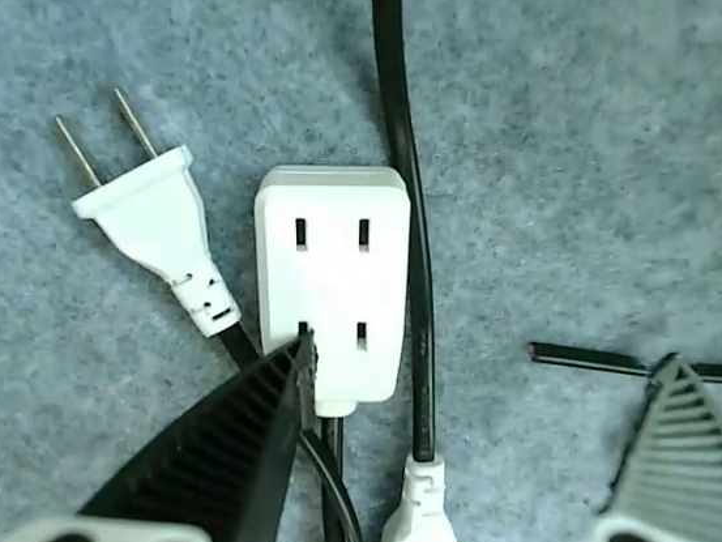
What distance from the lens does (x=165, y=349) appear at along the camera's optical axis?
13.0 centimetres

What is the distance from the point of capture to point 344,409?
125 millimetres

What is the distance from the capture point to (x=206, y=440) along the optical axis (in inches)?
3.72

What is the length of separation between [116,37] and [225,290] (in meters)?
0.051

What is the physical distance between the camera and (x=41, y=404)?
135 mm

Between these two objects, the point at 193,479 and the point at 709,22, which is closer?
the point at 193,479

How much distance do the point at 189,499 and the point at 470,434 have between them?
0.253 ft

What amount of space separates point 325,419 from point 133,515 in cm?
5.5

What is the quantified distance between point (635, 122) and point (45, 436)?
146 millimetres

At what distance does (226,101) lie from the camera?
0.111 m

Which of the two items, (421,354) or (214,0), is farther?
(421,354)

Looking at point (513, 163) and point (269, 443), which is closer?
point (269, 443)

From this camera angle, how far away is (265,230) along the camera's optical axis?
0.349 feet

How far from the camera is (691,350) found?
0.136 meters

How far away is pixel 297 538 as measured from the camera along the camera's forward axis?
0.151 m

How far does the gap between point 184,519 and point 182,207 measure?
0.057 m

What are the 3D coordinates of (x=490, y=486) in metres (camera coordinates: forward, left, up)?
(0.148, -0.032, -0.054)

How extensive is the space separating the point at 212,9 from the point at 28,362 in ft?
0.282

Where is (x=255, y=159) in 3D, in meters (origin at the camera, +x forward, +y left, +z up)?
(0.116, 0.021, 0.022)

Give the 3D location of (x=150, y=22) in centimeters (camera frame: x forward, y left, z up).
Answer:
(10.6, 3.8, 4.5)

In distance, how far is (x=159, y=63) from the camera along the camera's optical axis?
10.8cm

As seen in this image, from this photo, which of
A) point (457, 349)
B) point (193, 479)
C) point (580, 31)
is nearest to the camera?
point (193, 479)

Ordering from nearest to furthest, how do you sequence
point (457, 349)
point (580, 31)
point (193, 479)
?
point (193, 479) < point (580, 31) < point (457, 349)
